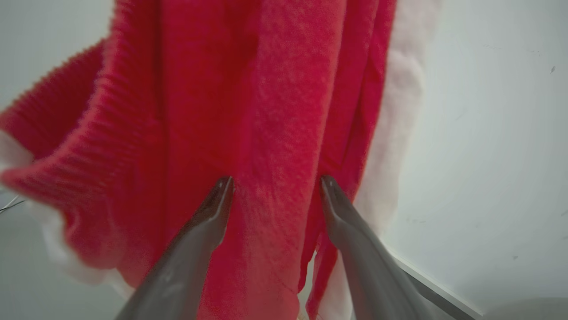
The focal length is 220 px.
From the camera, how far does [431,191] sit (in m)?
0.482

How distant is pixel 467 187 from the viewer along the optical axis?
17.01 inches

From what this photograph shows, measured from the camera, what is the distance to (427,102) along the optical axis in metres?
0.436

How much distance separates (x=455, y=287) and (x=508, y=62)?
495 millimetres

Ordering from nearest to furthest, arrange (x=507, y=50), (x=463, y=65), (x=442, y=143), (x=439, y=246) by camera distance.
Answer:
(x=507, y=50)
(x=463, y=65)
(x=442, y=143)
(x=439, y=246)

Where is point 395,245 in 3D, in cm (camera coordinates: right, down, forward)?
(30.6, 19.0, 58.6)

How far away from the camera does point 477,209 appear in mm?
429

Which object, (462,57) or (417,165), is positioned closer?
(462,57)

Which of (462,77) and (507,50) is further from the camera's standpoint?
(462,77)

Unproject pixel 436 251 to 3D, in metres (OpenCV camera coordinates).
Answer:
(0.373, 0.183, 0.513)

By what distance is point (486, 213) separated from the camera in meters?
0.420

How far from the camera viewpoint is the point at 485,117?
0.378 metres

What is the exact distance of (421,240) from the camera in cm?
53.2

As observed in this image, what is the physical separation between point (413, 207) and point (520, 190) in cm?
19.7

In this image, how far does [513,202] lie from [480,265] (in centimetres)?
16.2

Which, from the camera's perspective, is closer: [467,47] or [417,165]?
[467,47]

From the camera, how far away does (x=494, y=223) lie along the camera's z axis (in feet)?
1.359

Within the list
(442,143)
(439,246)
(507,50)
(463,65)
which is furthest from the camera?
(439,246)

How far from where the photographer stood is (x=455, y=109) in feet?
1.332

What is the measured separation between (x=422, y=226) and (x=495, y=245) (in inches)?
5.51

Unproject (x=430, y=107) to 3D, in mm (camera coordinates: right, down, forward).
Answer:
(302, -144, 435)

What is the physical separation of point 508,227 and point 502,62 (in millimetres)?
308

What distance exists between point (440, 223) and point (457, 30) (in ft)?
1.294
